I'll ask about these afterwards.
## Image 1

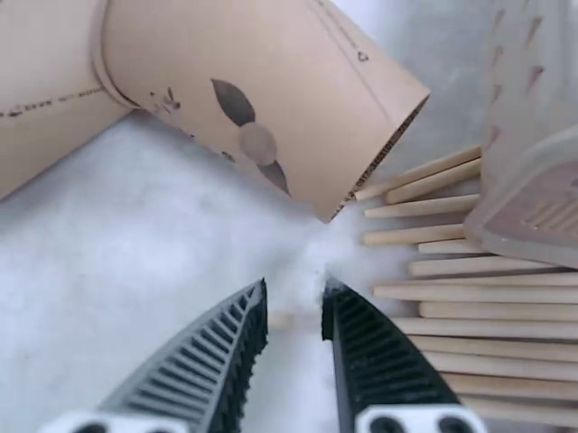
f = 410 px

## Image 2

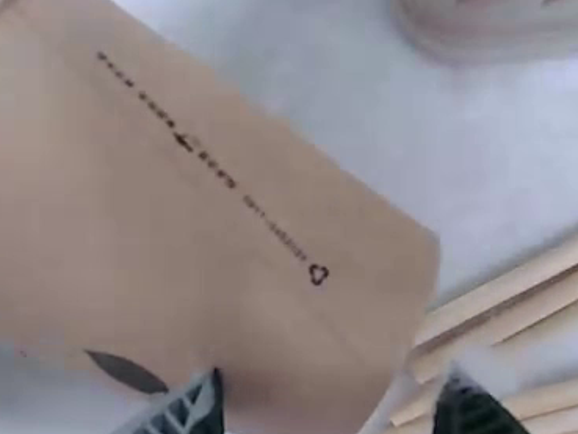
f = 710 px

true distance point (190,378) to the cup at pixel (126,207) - 33 mm
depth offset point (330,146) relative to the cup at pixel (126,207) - 61 mm
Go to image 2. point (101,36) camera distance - 114 mm
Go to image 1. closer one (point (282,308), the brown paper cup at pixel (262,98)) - the brown paper cup at pixel (262,98)
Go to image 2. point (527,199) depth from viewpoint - 169 mm
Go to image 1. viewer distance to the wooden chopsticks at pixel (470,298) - 142 mm
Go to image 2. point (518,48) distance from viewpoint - 171 mm
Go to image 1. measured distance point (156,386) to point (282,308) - 68 mm
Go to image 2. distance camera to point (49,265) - 113 mm
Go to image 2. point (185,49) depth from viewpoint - 177 mm
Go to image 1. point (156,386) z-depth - 85 mm
